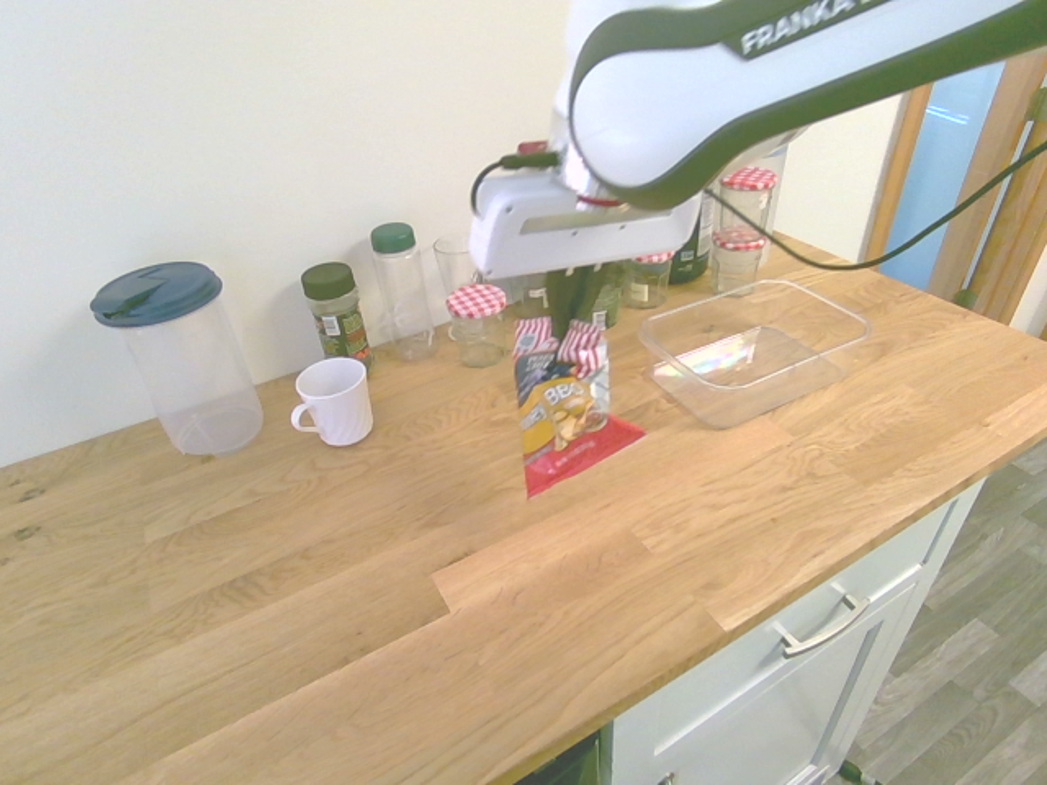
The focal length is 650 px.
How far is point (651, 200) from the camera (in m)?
0.352
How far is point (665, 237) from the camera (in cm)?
56.6
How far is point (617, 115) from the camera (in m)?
0.328
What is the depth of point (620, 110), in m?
0.326
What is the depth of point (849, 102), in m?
0.277
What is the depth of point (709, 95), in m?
0.304
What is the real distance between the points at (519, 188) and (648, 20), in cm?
17.9
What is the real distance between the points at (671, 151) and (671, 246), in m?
0.259
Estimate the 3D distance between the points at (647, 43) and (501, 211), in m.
0.188
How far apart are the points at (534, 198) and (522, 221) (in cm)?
2.1
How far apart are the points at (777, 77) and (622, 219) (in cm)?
25.1
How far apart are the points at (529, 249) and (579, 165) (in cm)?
7.7
